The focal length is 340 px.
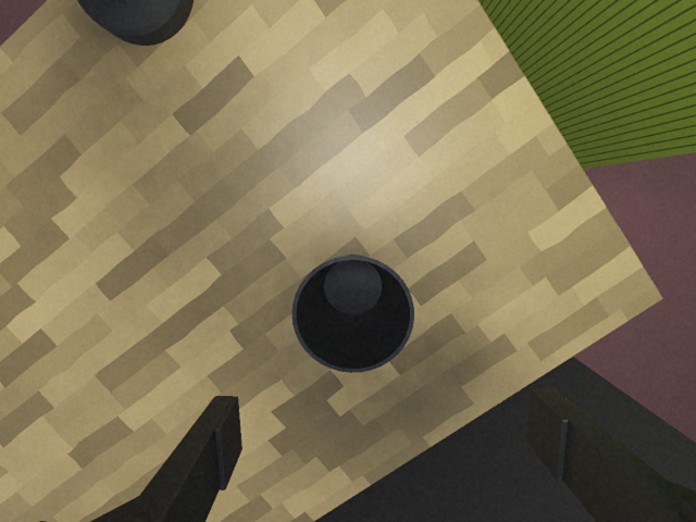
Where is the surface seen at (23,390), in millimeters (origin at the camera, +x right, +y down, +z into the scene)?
(-328, 131, 339)

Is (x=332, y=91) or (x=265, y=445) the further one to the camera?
(x=265, y=445)

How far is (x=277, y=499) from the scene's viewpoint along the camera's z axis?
35.7 centimetres

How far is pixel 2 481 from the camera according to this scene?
1.175ft

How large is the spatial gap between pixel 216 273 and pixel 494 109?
0.286 metres

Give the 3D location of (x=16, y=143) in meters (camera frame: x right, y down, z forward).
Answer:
(-0.293, -0.104, 0.297)

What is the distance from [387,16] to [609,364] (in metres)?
1.571

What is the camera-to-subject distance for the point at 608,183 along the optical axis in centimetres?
120.3

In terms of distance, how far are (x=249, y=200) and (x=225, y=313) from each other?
0.110 metres

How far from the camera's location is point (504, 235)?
1.001 ft

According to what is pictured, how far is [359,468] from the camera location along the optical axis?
349 mm

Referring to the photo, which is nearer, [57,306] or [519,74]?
[519,74]

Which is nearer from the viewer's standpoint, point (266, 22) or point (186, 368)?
point (266, 22)

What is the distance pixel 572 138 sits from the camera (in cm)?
73.3

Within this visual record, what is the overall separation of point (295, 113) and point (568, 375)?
2.525 feet

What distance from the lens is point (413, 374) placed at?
13.00 inches

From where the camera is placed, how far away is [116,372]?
0.334 meters

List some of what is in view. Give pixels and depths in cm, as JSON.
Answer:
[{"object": "cup", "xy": [352, 313], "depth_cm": 31.6}]
